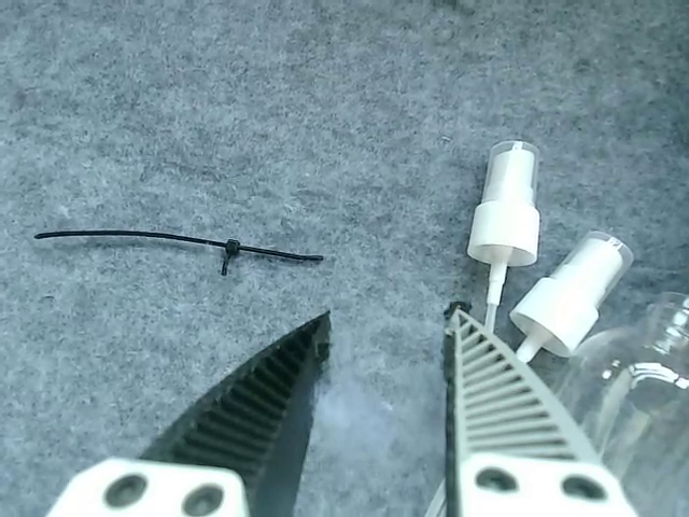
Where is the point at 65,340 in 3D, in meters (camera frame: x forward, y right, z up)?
(0.183, -0.104, -0.031)

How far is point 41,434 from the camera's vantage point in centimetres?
17.6

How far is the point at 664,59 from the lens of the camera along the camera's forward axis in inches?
7.57

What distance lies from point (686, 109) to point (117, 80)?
0.228 metres

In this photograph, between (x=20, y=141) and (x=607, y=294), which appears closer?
(x=607, y=294)

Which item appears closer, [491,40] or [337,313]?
[337,313]

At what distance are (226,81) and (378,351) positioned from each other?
12.6 cm

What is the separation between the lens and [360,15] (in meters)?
0.205

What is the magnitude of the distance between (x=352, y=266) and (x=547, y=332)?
0.230 feet

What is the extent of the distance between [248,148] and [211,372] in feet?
0.288

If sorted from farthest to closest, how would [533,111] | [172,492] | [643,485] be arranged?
[533,111], [643,485], [172,492]

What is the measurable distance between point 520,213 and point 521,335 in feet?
0.142

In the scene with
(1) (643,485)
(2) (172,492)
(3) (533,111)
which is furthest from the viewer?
(3) (533,111)

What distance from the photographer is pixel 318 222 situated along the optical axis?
0.611 ft

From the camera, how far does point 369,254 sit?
0.598ft

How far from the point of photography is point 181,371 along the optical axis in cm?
17.7

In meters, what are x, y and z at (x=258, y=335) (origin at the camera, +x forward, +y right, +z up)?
(0.178, -0.031, -0.028)

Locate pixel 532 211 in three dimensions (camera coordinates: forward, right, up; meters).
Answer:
(0.166, 0.064, 0.016)

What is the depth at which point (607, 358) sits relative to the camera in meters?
0.170

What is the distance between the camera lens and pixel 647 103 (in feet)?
0.619

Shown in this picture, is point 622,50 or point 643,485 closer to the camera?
point 643,485

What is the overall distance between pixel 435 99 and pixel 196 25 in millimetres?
107

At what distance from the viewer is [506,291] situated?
0.177 m
